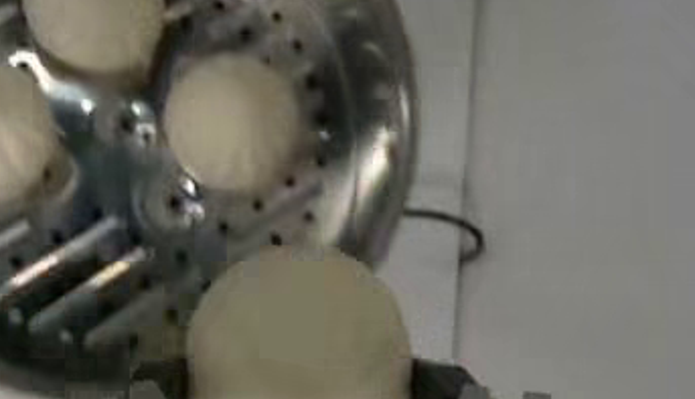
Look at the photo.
For this photo, is the spot at pixel column 456, row 11 or the spot at pixel column 37, row 55 closer to the camera? spot at pixel column 37, row 55
Depth estimate for the spot at pixel column 475, row 197, please. Use cm. Just the number. 61.7
What depth would a depth sensor at the camera report for the spot at pixel column 471, row 191? Use cm. Just the number. 61.7
